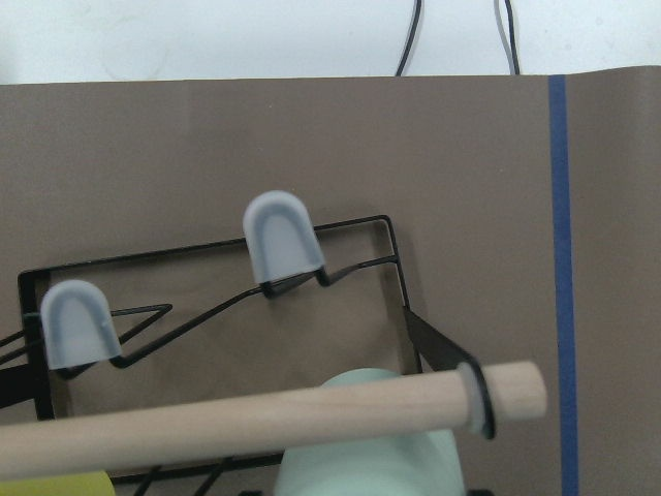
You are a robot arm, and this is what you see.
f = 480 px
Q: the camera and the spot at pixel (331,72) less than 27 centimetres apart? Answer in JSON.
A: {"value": false}
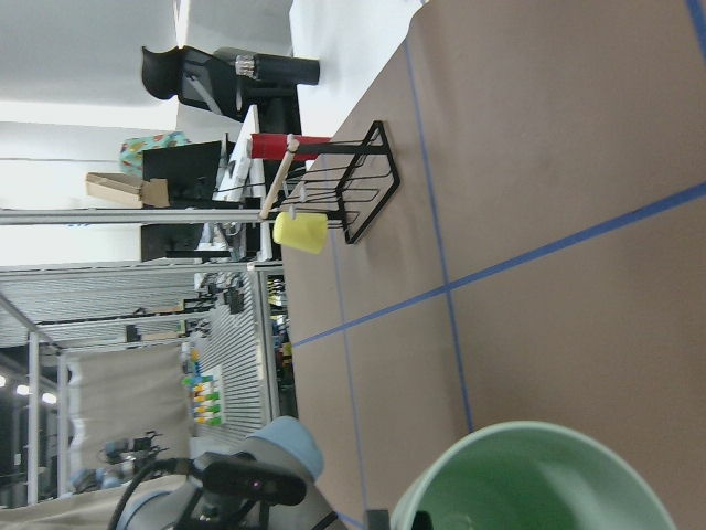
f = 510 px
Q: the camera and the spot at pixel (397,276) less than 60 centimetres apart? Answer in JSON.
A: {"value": false}
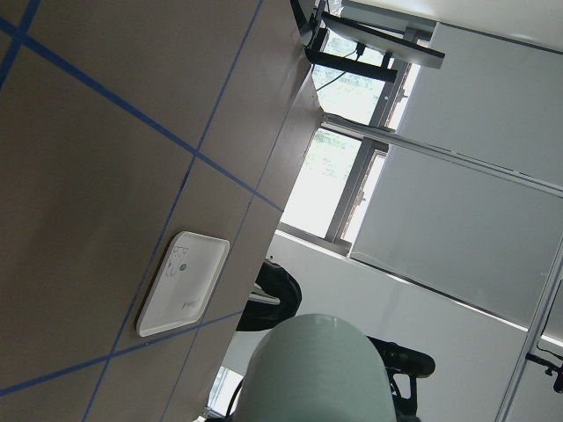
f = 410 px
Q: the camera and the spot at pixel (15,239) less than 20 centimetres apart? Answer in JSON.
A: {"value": false}
